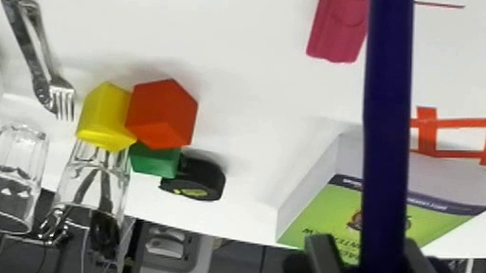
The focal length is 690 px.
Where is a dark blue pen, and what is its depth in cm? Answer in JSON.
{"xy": [388, 77], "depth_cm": 14.9}
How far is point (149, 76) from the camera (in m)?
0.675
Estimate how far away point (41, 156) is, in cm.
83.9
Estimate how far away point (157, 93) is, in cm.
67.0
